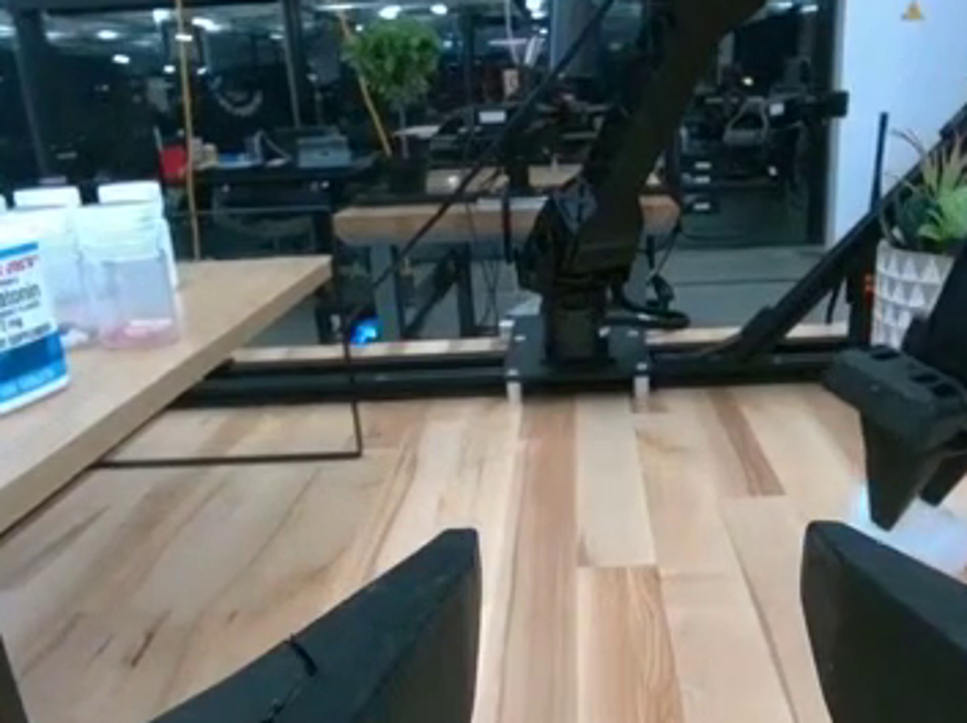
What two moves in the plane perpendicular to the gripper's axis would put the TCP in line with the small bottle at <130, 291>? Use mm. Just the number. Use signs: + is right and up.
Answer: -203, -29
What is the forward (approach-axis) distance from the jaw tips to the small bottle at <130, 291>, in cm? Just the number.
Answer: 29.6
